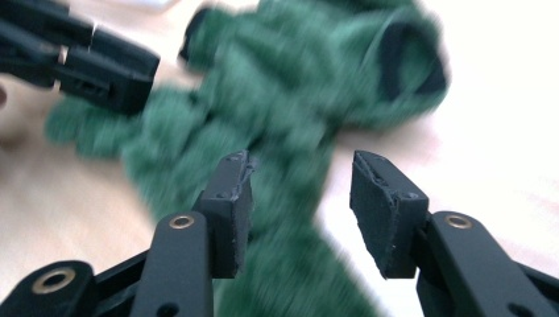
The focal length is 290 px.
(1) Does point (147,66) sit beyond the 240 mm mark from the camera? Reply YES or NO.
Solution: NO
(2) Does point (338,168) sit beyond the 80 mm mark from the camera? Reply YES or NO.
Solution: YES
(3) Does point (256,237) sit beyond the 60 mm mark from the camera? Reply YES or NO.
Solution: YES
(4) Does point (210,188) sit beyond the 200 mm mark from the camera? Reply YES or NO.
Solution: NO
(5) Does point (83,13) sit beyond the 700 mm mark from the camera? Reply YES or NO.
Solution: NO
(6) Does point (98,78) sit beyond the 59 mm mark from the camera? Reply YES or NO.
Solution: YES
